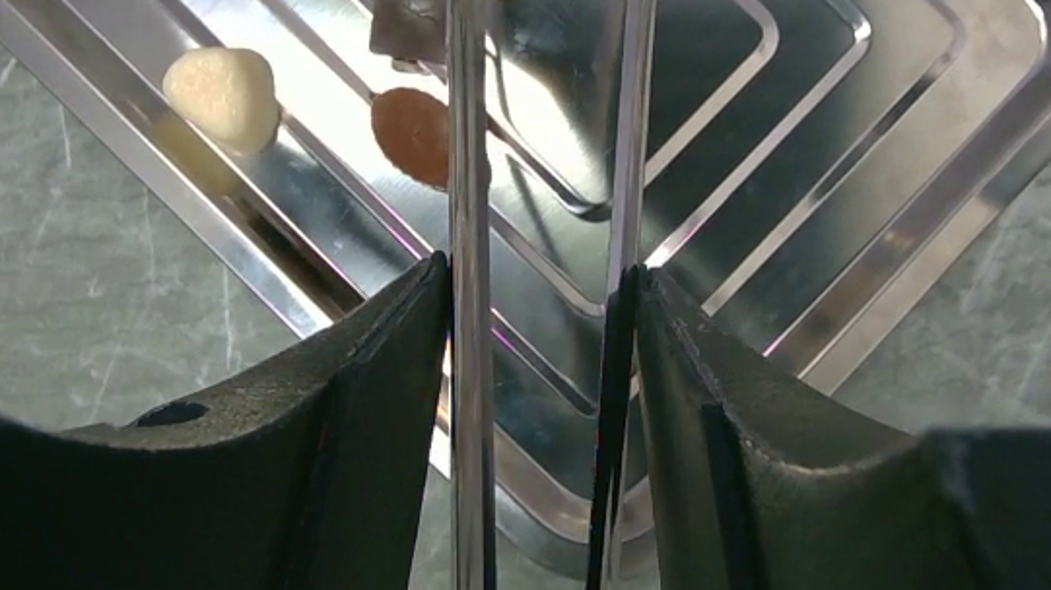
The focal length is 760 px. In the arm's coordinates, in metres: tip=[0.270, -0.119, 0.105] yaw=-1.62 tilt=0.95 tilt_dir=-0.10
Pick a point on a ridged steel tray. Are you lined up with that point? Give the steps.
Ridged steel tray: at (892, 33)
Where the gripper would land, going straight down: (535, 264)
Error right in the picture: about 0.114 m
Error up in the picture: about 0.076 m
Picture right, in the arm's axes = (cos(yaw), sin(yaw)) = (cos(-1.62), sin(-1.62)) = (-0.049, -0.999)
Picture up, in the arm's axes = (-sin(yaw), cos(yaw)) = (0.999, -0.049)
Move = error right * picture right + error up * picture up = 0.114 * (-0.049, -0.999) + 0.076 * (0.999, -0.049) = (0.070, -0.118) m
Target = tip + move = (0.270, -0.119) + (0.070, -0.118) = (0.340, -0.237) m
Distance to move = sqrt(0.070^2 + (-0.118)^2) = 0.137 m
Lined up (within 0.02 m)? 0.137 >= 0.02, so no
